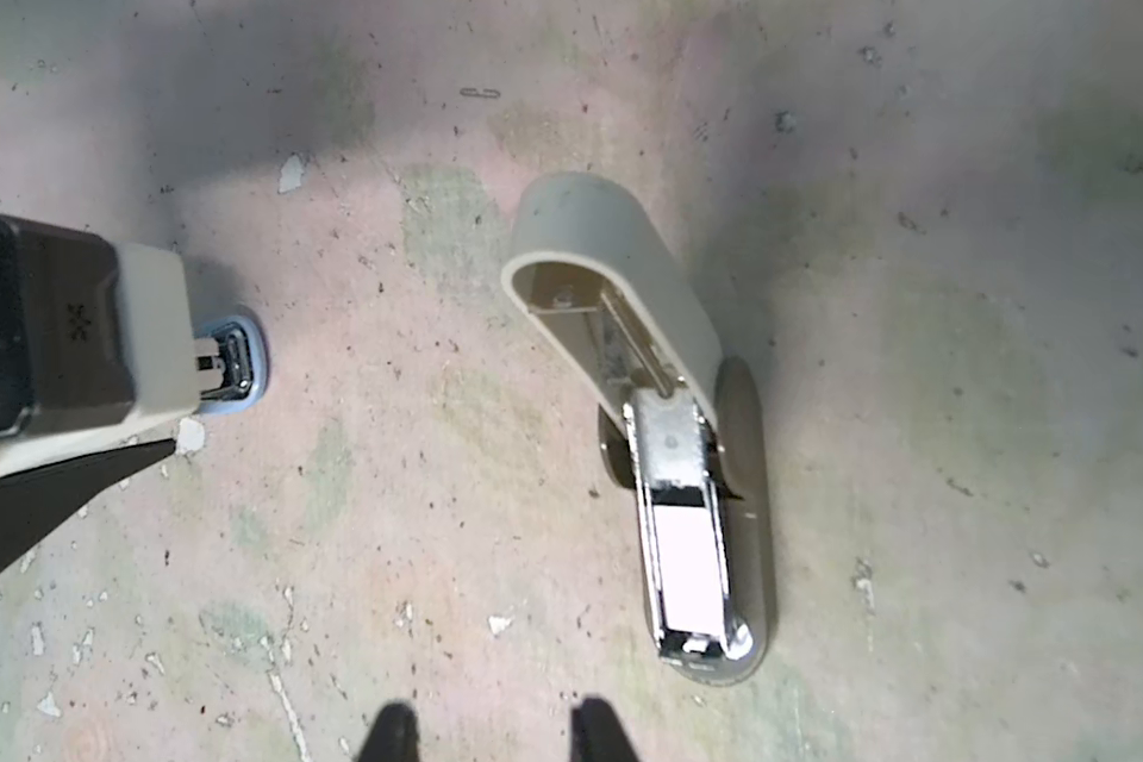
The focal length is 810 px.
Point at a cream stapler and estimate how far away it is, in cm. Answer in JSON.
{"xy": [622, 281], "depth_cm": 12.6}
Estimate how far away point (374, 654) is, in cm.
23.4
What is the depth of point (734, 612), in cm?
16.6
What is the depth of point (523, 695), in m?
0.208
